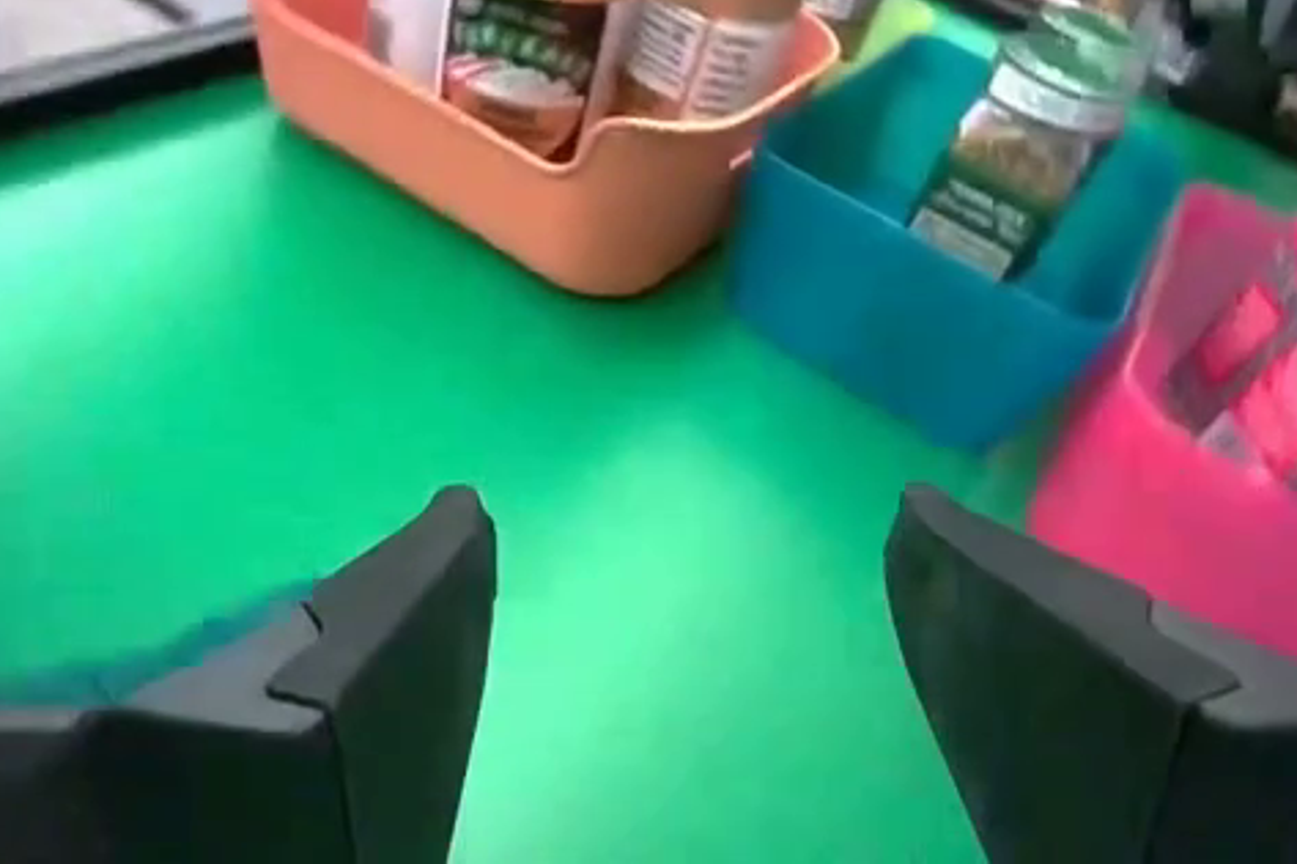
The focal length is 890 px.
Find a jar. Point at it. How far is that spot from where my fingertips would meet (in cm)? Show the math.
Where the fingertips would meet: pixel (688, 536), depth ≈ 11.0 cm
Jar: pixel (1046, 113), depth ≈ 28.2 cm
Ahead = object depth - fingertip depth = 28.2 - 11.0 = 17.2 cm
Right of the fingertips ≈ 13.1 cm
Down from the fingertips ≈ -10.4 cm
Distance = √(ahead² + right² + down²) = √(17.2² + 13.1² + (-10.4)²) = 24.0 cm
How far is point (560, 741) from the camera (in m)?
0.217
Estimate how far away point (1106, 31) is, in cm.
27.0
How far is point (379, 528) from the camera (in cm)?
24.7
